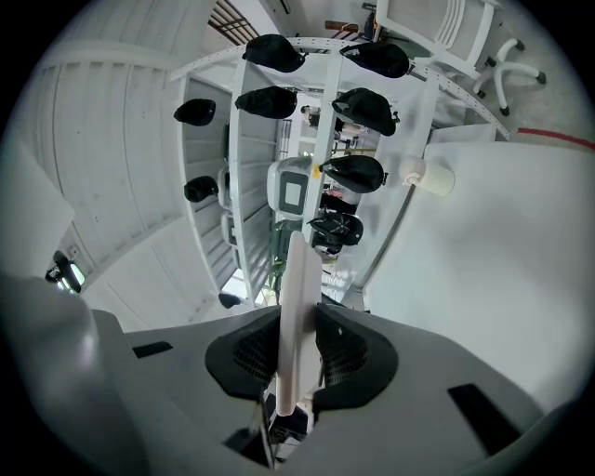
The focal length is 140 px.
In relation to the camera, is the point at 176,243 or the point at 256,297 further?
the point at 176,243

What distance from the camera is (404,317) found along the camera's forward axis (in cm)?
31.6

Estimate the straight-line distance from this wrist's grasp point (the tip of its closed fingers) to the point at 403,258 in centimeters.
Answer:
45.1

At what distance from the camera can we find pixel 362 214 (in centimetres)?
101.3

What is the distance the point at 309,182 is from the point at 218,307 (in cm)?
357.1

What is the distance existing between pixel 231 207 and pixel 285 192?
44.5 cm

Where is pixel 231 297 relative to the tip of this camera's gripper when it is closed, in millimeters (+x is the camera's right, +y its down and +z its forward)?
(-732, 571, 1207)

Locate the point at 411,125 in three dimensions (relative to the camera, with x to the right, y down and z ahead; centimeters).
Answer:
(49.3, -50.6, 43.6)

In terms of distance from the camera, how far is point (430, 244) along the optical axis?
28.9 cm

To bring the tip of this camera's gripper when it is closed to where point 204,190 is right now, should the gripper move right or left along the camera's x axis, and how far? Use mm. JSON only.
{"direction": "left", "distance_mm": 549}

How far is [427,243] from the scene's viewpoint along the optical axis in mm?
305

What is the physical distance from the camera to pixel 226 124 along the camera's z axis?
0.685 m

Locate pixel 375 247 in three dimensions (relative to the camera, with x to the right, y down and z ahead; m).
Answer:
(0.394, 0.052, 0.710)

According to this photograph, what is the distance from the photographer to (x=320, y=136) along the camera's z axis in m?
0.493

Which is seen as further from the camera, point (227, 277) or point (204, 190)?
point (227, 277)

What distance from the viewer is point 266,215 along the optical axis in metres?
1.293

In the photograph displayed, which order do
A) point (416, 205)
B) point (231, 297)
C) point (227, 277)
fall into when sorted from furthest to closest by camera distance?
point (227, 277) → point (231, 297) → point (416, 205)

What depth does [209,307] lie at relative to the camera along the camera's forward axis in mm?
2471

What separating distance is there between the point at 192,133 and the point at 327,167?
0.886 m

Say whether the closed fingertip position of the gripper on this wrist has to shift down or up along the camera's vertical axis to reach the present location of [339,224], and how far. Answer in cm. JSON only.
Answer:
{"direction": "up", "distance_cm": 11.4}

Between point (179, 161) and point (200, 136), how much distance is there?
0.224 m

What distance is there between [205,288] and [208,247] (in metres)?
2.089

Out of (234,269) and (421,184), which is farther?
(234,269)

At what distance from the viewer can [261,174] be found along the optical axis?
0.972 metres

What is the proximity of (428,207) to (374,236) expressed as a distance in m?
0.413

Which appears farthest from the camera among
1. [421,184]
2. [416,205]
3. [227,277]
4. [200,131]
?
[227,277]

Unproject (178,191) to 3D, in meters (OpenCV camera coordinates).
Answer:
(-1.602, -0.597, 1.428)
